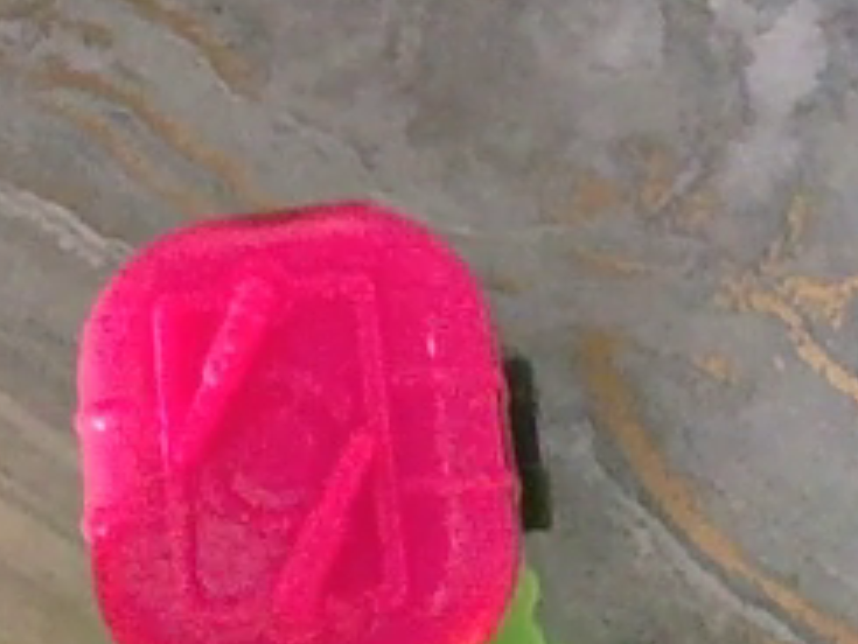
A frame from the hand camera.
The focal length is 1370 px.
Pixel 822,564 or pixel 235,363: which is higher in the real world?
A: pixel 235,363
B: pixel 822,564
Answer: A: pixel 235,363
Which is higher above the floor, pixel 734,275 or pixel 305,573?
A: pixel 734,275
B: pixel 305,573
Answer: B: pixel 305,573
